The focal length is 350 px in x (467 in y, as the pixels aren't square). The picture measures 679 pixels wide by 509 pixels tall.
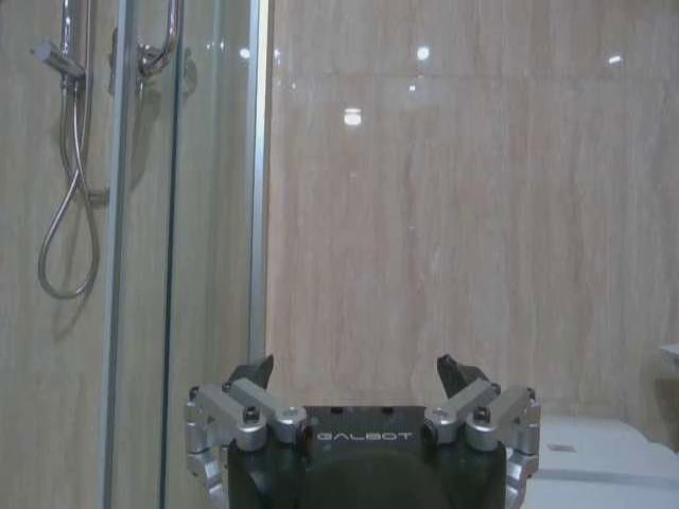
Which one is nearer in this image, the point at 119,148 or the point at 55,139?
the point at 119,148

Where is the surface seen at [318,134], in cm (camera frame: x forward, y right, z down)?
(83.8, -5.0, -22.7)

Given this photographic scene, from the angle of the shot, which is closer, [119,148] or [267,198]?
[119,148]

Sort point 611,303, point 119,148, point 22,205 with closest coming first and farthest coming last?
point 119,148 → point 611,303 → point 22,205

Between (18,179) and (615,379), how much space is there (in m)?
1.46

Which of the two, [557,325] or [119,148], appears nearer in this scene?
[119,148]

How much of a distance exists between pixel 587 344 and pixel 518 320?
0.490ft

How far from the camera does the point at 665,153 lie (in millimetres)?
773

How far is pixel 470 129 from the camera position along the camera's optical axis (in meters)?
0.81

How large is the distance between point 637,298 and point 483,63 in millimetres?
524

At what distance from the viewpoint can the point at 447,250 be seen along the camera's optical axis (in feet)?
2.56

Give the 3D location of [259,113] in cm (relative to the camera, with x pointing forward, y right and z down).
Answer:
(83.0, -19.2, -26.1)

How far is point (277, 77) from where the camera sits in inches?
34.03

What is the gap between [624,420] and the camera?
71.5 centimetres

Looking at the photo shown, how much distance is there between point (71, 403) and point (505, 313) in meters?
1.03

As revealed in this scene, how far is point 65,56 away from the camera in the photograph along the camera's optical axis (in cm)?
79.0

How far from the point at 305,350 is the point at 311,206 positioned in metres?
0.25

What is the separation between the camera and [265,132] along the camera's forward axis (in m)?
0.83

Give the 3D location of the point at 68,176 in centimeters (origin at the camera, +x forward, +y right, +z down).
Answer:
(86.0, -67.5, -15.4)

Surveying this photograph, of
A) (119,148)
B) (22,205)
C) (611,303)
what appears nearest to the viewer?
(119,148)

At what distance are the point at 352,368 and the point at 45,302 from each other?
2.540 feet

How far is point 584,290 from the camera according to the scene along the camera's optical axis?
0.75 meters

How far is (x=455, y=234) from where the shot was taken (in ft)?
2.57
